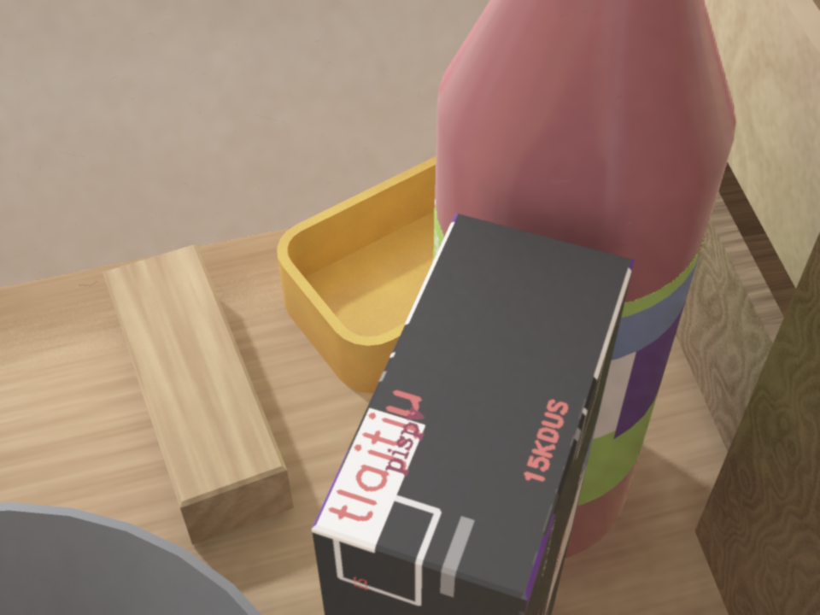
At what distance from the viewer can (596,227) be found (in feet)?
0.899

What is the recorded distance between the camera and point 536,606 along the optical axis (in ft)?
0.846

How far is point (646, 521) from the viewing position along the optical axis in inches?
16.80

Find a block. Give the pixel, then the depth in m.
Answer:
[198, 395], 0.425 m

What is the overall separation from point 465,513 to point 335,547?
26 millimetres

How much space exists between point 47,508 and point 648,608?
0.690 ft

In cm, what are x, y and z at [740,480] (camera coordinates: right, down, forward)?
(10.8, 5.6, 37.3)

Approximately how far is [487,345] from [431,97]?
1.605ft

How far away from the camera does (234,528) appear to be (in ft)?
1.387

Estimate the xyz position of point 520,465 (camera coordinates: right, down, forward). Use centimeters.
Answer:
(2.2, 3.1, 22.3)

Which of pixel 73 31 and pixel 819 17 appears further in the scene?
pixel 73 31

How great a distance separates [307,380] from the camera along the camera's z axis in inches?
18.36

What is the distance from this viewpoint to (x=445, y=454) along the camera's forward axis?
0.225 meters

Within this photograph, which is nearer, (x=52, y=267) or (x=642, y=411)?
(x=642, y=411)

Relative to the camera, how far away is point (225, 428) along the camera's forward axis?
416 millimetres

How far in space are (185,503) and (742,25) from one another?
243 millimetres

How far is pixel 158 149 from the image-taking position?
26.86 inches

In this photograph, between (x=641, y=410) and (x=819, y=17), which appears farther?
(x=641, y=410)
